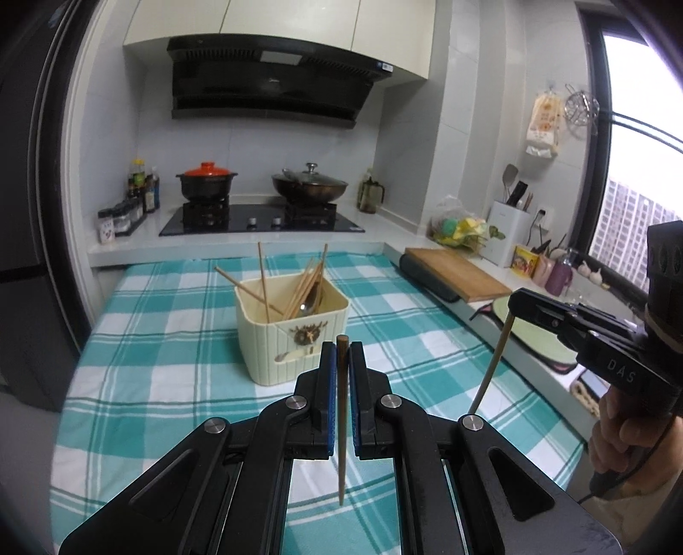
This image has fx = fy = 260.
(1) Would pixel (483, 224) be more than 0.6 m from the camera in this shot? (Y/N)
Solution: Y
(2) Depth reading at pixel (153, 223)?
Solution: about 0.791 m
(3) What distance separates pixel (190, 232) from the camera?
Solution: about 0.740 m
